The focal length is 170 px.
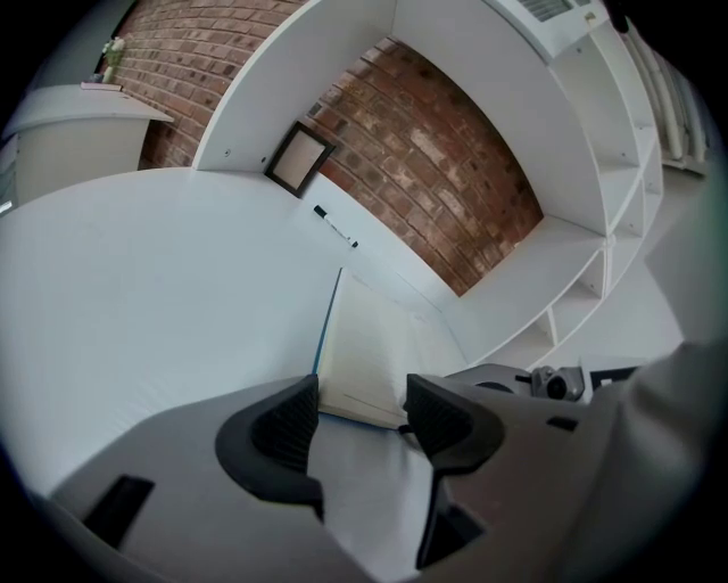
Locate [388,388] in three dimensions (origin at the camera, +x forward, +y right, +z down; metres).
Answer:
(0.153, 0.024, 0.096)

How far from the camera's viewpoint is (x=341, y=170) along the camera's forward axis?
43.0cm

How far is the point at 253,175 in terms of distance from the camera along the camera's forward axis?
0.973ft

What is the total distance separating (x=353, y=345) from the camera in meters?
0.164

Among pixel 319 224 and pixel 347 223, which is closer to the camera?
pixel 319 224

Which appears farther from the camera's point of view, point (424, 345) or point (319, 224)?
point (319, 224)

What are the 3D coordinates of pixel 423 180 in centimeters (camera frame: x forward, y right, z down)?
(43.7, 17.7, -32.2)

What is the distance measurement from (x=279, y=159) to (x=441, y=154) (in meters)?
0.441

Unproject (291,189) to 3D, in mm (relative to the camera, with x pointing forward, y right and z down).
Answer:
(370, -176, -249)

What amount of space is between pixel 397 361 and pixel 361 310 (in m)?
0.078

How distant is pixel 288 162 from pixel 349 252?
0.898 ft

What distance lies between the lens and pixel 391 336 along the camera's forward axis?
0.742 ft

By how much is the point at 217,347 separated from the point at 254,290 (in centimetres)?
6.1

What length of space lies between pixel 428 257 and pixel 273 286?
526 millimetres

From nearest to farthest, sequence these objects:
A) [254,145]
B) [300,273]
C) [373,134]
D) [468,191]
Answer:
[300,273]
[254,145]
[373,134]
[468,191]

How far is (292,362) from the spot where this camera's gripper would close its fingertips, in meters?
0.060

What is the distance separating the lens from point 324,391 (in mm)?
122

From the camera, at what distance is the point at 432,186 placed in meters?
0.444

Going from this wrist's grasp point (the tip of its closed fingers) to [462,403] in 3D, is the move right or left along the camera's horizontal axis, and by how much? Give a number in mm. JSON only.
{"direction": "right", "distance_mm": 29}

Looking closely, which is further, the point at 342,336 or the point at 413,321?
the point at 413,321

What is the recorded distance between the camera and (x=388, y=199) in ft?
1.547

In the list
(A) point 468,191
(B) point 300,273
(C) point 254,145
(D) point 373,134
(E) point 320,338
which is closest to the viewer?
(E) point 320,338

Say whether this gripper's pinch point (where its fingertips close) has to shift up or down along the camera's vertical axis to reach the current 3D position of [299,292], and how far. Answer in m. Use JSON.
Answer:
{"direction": "up", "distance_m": 0.052}

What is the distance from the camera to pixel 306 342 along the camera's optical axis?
0.137m

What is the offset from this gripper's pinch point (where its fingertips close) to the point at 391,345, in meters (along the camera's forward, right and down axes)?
(0.101, 0.028, 0.016)

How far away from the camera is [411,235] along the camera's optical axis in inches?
20.70

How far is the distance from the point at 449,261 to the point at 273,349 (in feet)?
1.985
